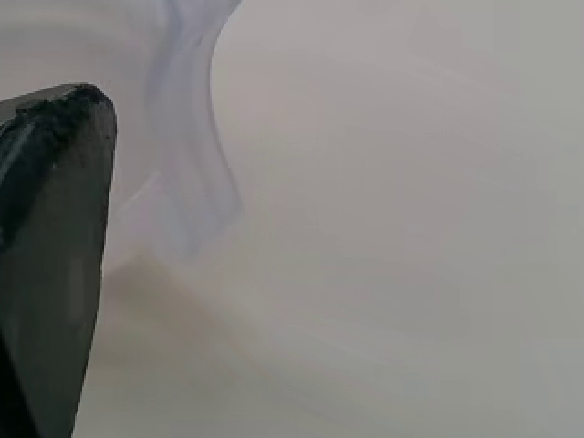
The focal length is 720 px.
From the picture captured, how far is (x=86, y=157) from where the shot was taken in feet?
0.276

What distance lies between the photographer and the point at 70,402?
0.076 metres

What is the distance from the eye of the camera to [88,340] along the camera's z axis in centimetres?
8.2

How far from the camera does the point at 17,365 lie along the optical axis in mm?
63

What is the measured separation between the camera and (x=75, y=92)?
0.087 metres

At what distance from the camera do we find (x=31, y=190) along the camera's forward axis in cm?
6.6

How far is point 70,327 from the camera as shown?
0.076 m
